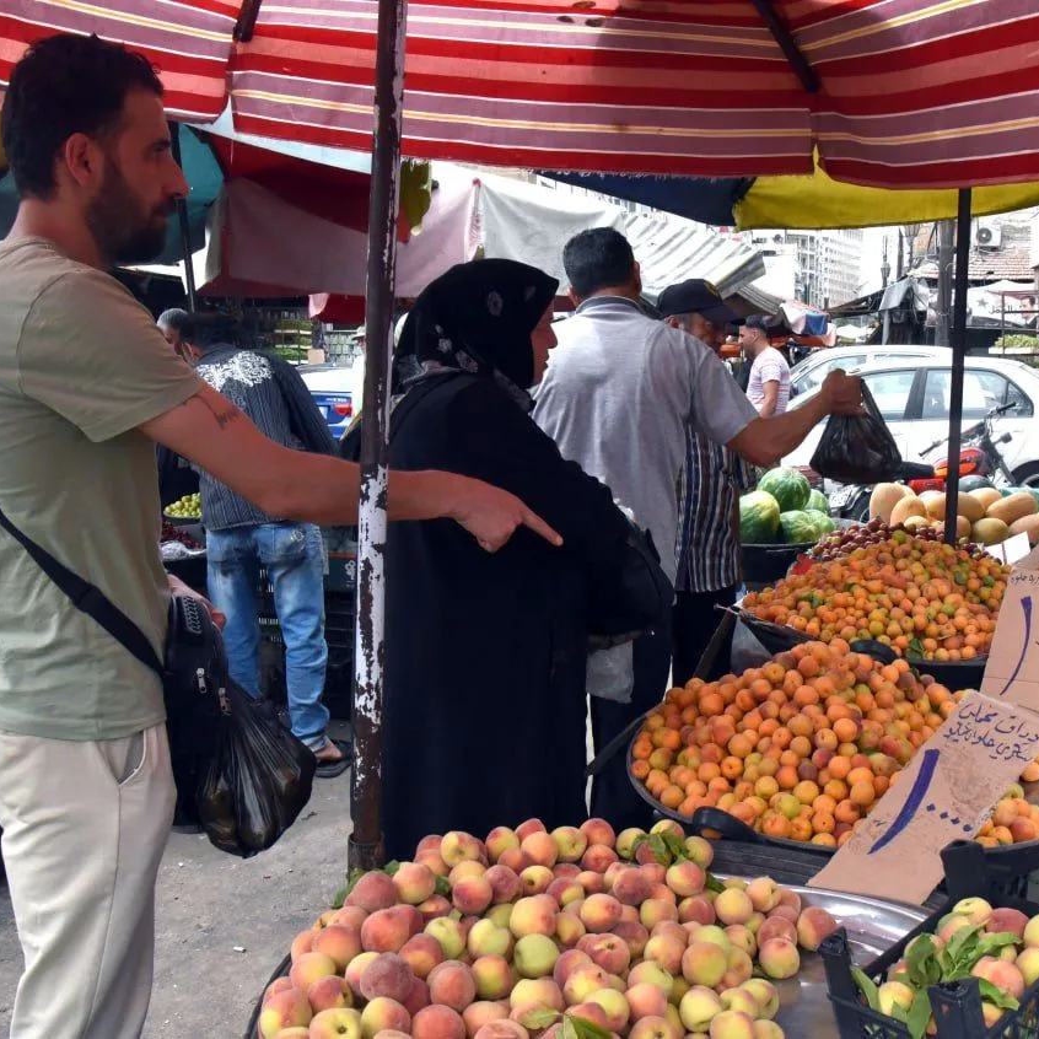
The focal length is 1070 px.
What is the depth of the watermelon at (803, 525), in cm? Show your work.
Opposite edges: (779, 526), (834, 526)
Actual size: about 34.0 cm
Apparent size = 834 - 779 = 55 px
Distance from the camera = focal length * actual size / apparent size = 1070 * 34.0 / 55 = 661.5 cm
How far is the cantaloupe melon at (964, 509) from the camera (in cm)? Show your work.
Opposite edges: (925, 507), (984, 508)
Actual size: about 33.1 cm
Apparent size = sqrt((984 - 925)^2 + (508 - 507)^2) = 59 px
Distance from the camera = focal length * actual size / apparent size = 1070 * 33.1 / 59 = 600.3 cm
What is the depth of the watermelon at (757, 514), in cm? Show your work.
Opposite edges: (758, 490), (758, 544)
Actual size: about 33.7 cm
Apparent size = 544 - 490 = 54 px
Distance from the camera = focal length * actual size / apparent size = 1070 * 33.7 / 54 = 667.8 cm
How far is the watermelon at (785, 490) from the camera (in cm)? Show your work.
Opposite edges: (758, 486), (811, 486)
Actual size: about 35.2 cm
Apparent size = 811 - 758 = 53 px
Distance from the camera = focal length * actual size / apparent size = 1070 * 35.2 / 53 = 710.6 cm
